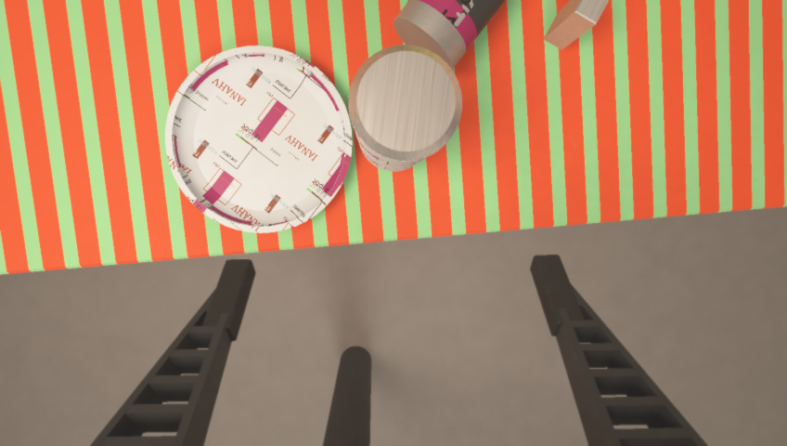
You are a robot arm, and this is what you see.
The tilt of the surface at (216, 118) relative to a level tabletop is 0°.
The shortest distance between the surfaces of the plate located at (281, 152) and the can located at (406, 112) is 0.4 centimetres.
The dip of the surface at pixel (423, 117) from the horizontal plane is 0°.
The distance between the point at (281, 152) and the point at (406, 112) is 15.6 centimetres.
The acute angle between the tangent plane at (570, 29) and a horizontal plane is 90°.
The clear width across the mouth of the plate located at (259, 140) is 12.3 centimetres.
